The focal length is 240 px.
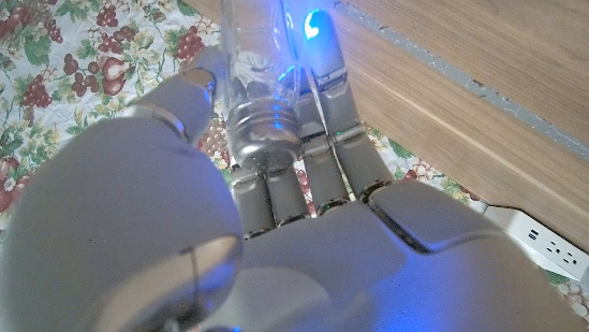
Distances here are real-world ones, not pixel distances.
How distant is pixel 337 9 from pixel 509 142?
0.852 feet

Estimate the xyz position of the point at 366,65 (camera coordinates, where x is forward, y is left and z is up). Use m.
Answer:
(0.345, -0.102, 0.133)

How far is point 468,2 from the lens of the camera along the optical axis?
193 mm

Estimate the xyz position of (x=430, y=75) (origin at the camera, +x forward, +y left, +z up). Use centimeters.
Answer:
(28.8, -16.1, 9.8)

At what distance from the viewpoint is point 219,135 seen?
0.536 m

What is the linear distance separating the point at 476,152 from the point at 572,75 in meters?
0.186

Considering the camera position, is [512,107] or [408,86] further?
[408,86]

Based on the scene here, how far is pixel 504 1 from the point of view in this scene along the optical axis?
178 millimetres

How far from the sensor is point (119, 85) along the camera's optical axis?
1.861 ft

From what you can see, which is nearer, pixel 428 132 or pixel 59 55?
pixel 428 132

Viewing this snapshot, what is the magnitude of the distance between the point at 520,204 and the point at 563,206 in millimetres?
69

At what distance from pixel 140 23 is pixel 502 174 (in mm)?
805

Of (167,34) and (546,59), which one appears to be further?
(167,34)

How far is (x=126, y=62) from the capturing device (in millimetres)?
571

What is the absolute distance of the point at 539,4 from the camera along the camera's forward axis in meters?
0.168

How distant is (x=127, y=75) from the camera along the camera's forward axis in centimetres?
56.8

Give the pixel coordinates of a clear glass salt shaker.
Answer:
(256, 70)

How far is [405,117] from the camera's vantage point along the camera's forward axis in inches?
16.10
